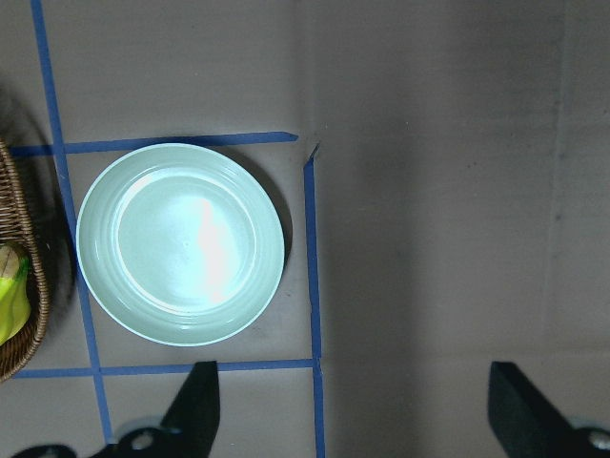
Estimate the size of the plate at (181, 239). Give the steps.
Actual span: about 19.5 cm
Opposite edges: (76, 244), (283, 244)
Span in the image = 283 - 76 = 207 px
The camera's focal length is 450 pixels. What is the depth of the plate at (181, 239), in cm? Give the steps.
Depth = focal length * actual span / span in the image = 450 * 19.5 / 207 = 42.4 cm
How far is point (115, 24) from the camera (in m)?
0.396
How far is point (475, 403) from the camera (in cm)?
49.3
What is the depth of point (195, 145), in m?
0.423
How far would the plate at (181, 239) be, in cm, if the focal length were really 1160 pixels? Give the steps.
Depth = focal length * actual span / span in the image = 1160 * 19.5 / 207 = 109.3 cm
